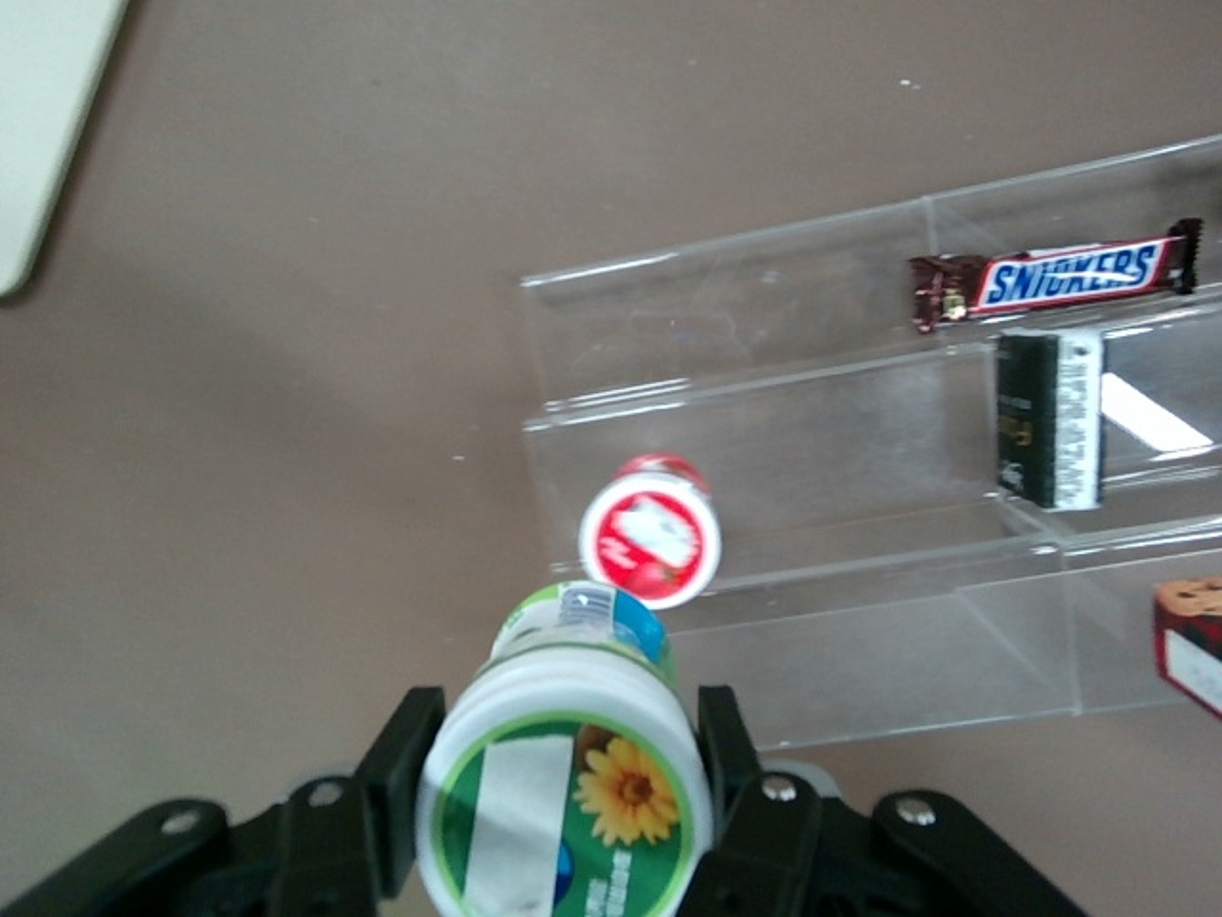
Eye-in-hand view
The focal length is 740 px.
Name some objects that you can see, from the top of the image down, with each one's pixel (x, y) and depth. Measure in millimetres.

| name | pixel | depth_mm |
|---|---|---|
| snickers candy bar | [946, 287] | 393 |
| red and white container | [653, 533] | 293 |
| clear plastic tray | [875, 575] | 311 |

